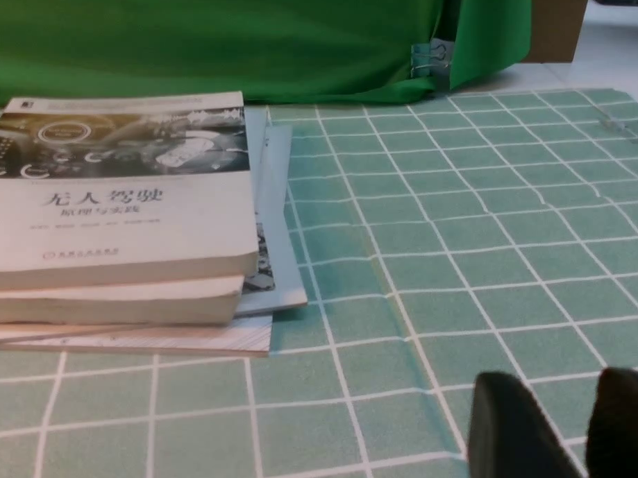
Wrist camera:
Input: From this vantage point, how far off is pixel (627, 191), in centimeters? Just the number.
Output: 47.0
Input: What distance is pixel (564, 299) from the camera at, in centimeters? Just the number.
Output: 36.7
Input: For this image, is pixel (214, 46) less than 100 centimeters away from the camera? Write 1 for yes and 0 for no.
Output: 1
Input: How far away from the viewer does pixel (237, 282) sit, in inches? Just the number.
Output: 13.3
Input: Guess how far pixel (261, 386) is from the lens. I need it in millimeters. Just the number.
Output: 314
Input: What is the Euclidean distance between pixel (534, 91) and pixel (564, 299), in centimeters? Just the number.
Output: 33.8
